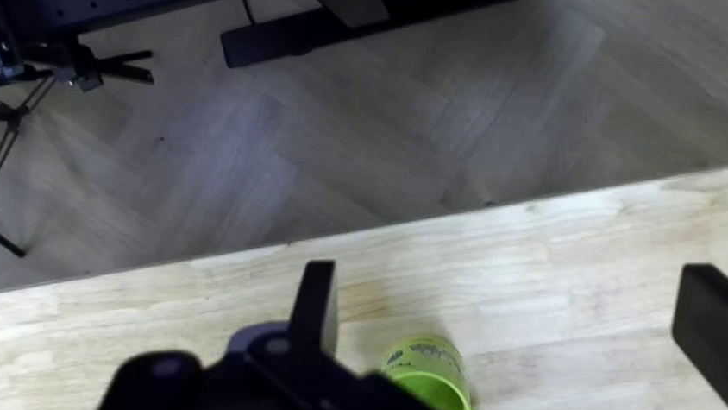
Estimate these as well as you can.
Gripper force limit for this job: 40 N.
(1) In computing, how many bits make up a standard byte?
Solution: Eight bits
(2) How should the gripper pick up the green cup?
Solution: Grip it gently around its sides and keep it steady while lifting.
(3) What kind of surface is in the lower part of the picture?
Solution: A light wooden surface
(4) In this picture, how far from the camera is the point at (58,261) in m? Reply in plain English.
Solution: I'd say 1.43 metres.
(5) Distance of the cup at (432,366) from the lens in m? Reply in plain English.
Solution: Close to 0.53 metres.
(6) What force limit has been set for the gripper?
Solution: 40 N
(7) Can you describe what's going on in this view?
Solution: A robot gripper's dark fingers reach over a pale wooden surface where a lime-green cup sits near the bottom edge. Beyond the surface's edge is a grey-brown floor with a herringbone-like pattern, and some black stands or equipment are visible at the top and left.
